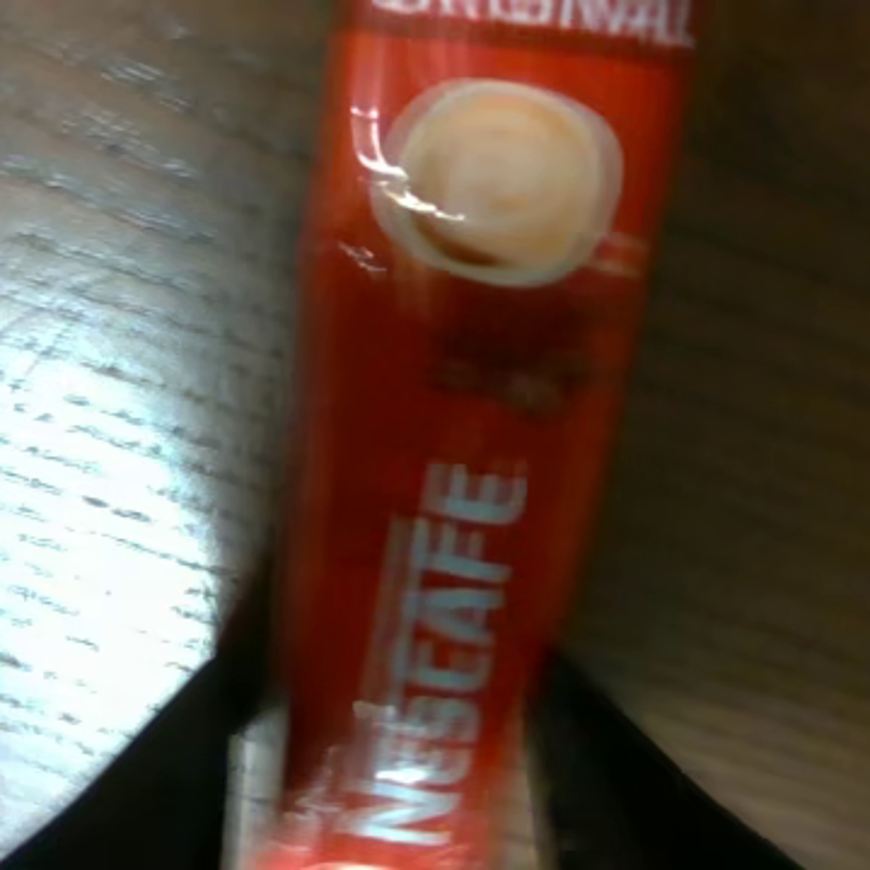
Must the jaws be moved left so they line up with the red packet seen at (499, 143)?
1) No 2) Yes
1

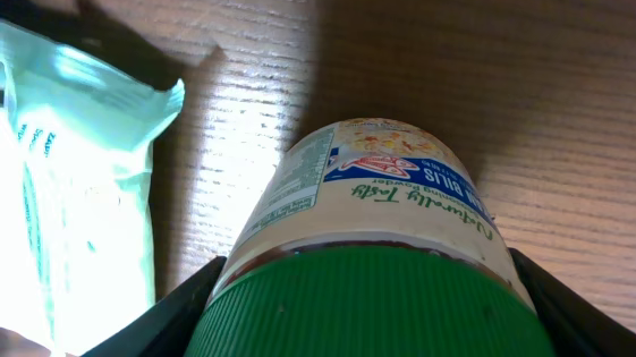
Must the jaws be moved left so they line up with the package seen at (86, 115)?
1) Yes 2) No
1

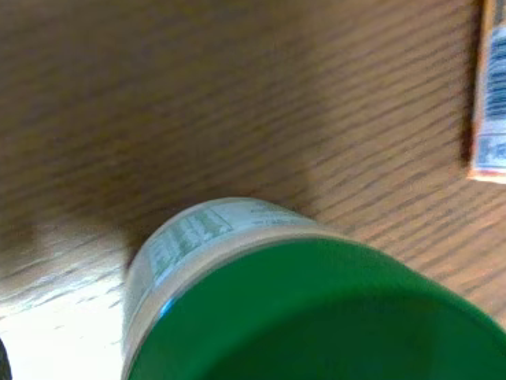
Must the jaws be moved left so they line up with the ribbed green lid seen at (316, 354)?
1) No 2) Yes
1

